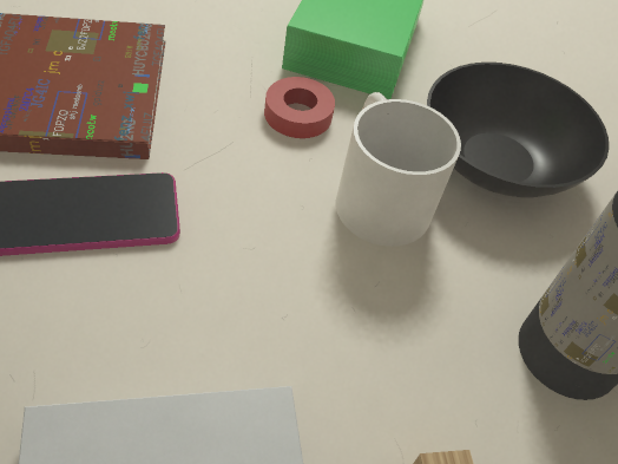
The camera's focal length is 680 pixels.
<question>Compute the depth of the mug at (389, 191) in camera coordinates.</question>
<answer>51.2 cm</answer>
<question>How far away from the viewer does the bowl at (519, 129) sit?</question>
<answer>66.3 cm</answer>
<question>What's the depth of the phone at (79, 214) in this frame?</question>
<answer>52.9 cm</answer>
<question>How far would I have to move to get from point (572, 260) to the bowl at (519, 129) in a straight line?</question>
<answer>24.6 cm</answer>
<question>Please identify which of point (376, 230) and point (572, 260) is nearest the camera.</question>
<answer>point (572, 260)</answer>
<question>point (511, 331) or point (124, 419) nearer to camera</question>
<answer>point (124, 419)</answer>
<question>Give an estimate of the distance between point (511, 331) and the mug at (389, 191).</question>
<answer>14.1 cm</answer>
